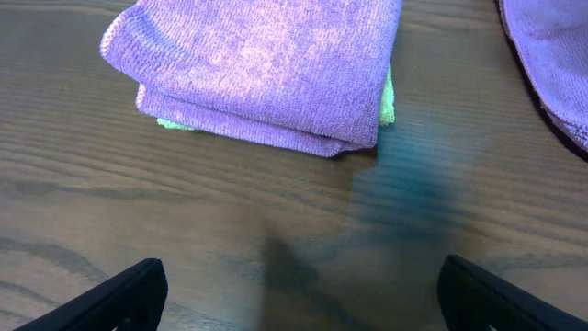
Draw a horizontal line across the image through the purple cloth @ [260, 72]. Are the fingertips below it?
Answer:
Yes.
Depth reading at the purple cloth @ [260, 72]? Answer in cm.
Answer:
About 15.0cm.
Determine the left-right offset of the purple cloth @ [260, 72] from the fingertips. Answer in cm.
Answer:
1.7cm to the left.
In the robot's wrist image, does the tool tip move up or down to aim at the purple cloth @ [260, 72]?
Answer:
Up.
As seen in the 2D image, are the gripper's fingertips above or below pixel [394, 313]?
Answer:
Above.
